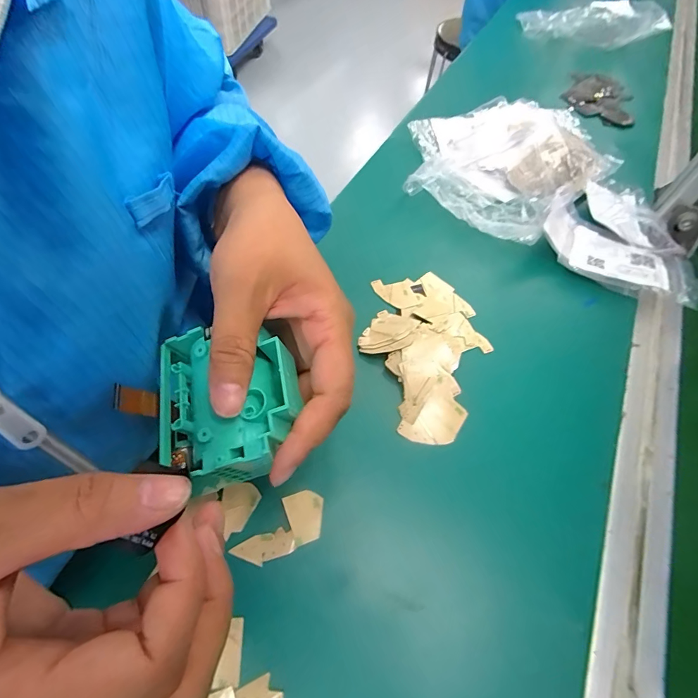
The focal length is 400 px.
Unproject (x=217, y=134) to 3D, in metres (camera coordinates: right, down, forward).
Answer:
(-0.077, -0.125, 0.230)

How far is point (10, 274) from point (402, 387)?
231 mm

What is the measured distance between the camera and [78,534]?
11.3 centimetres

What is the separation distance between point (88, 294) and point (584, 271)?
14.93 inches

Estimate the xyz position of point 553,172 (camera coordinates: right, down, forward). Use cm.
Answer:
(21.2, -18.4, 42.0)

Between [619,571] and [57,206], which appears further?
[619,571]

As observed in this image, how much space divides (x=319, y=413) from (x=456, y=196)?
32.3 centimetres

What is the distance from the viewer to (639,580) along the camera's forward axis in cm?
24.2

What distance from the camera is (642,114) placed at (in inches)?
21.51

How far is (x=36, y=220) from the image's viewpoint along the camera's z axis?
15.1cm

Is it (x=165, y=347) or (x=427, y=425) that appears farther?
(x=427, y=425)

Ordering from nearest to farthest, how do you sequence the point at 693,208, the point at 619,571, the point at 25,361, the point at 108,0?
the point at 25,361, the point at 108,0, the point at 619,571, the point at 693,208

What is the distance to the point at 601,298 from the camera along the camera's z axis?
0.35 meters

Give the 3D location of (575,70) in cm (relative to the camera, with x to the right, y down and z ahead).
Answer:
(35.0, -43.2, 62.7)

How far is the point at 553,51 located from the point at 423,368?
70.8 centimetres

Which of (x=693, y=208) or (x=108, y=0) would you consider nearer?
(x=108, y=0)

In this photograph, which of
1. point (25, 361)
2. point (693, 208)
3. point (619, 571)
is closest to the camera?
point (25, 361)

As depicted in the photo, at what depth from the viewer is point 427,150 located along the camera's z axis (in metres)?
0.46

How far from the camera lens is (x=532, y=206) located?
1.282ft

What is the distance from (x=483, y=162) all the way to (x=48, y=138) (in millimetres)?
421

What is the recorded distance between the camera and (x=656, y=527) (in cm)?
26.0

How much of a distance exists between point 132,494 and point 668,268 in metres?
0.45

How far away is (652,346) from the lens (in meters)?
0.34
